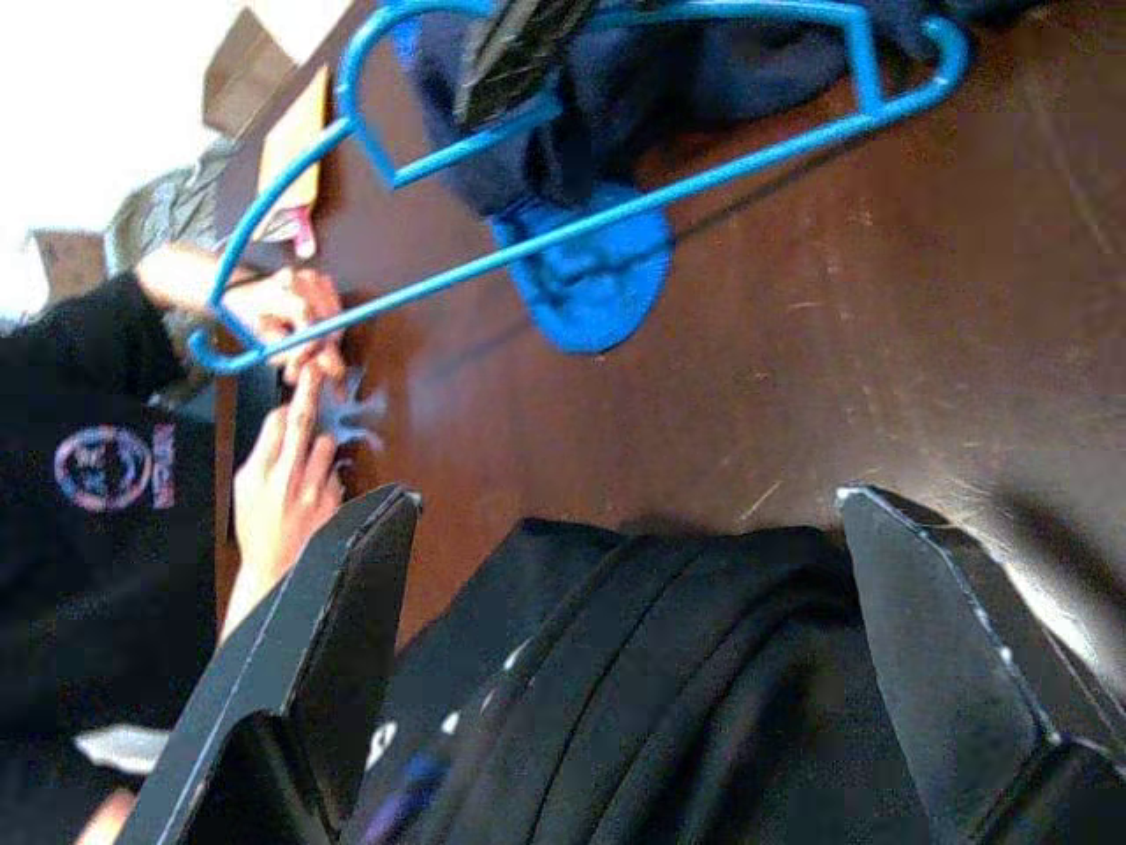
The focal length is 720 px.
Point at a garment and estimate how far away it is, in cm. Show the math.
Position in the image: (108, 479)
Opposite edges: (107, 282), (107, 789)
Span in pixels = 789 - 282 = 507 px
Real span: about 43.9 cm
Distance from the camera = focal length * real span / span in pixels = 720 * 43.9 / 507 = 62.3 cm
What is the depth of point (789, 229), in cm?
28.0
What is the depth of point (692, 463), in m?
0.297
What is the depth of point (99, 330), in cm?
65.4
